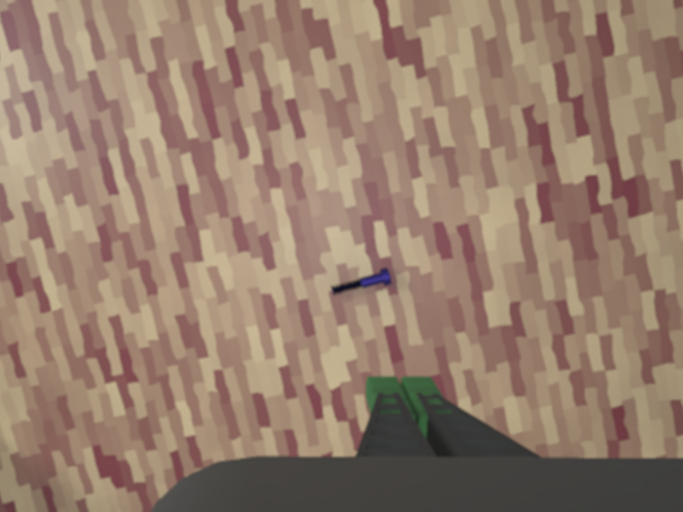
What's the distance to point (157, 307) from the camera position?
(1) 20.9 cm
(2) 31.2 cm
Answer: 2
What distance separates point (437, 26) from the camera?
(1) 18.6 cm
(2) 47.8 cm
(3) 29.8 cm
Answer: 3
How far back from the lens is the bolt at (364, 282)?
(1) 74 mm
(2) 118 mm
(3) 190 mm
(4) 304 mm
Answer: 4
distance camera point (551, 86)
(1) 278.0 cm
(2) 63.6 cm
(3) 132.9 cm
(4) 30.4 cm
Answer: 4
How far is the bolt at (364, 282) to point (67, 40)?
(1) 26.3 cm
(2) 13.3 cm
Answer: 1
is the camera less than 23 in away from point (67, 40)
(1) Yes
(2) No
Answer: 1
